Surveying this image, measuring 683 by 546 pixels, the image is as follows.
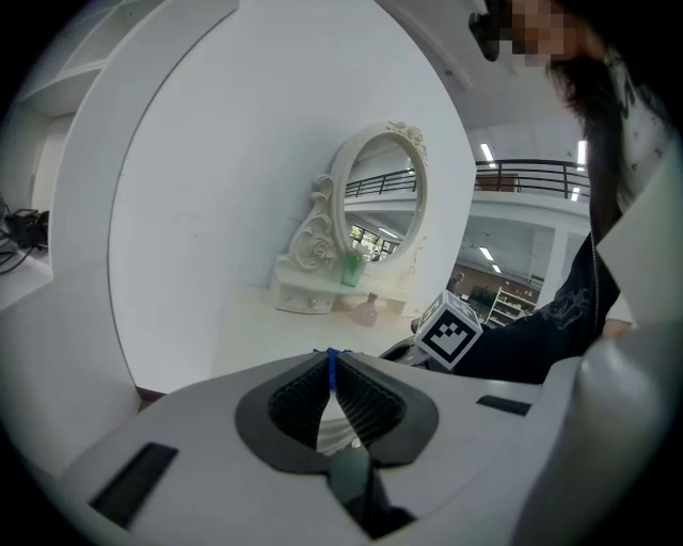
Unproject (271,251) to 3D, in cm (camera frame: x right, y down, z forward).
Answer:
(-23.0, -7.3, 51.9)

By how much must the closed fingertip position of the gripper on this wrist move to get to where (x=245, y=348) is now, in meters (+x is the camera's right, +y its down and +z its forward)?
(-0.177, 0.084, 0.143)

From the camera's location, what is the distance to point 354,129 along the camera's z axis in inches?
19.71

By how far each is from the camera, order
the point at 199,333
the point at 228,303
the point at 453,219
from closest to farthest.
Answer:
the point at 228,303
the point at 199,333
the point at 453,219

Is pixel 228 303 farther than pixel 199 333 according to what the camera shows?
No

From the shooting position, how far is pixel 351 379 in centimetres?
8.4

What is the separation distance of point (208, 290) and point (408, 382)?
0.605 meters

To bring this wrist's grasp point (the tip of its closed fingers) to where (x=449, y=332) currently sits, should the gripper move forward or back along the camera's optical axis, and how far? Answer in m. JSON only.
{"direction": "forward", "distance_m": 0.057}

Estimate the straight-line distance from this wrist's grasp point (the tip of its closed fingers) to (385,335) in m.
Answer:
0.429

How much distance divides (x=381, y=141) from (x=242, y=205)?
0.582 metres

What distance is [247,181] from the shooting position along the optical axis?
0.421 metres

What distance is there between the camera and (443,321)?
171mm

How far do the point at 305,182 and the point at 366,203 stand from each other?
0.830 feet

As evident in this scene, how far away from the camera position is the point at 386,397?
6.0 cm

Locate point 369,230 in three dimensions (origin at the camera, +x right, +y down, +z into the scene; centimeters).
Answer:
(12.9, -17.7, 66.2)

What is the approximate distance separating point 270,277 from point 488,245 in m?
5.022

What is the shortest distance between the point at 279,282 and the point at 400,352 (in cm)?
32.5

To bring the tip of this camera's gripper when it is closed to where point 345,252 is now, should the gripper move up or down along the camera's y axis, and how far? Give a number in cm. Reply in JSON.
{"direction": "up", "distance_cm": 12.7}

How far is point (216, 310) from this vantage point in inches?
18.59

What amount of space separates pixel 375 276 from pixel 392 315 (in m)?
0.192

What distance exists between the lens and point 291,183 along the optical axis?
0.486 meters

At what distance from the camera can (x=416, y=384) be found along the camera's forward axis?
0.062 m

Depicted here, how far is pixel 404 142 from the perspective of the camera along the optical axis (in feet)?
1.861

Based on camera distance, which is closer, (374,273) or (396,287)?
(374,273)

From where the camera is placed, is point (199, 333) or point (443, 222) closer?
point (199, 333)

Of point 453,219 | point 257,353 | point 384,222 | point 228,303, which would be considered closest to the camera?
point 257,353

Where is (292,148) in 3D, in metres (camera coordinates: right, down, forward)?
(-0.154, -0.413, 0.446)
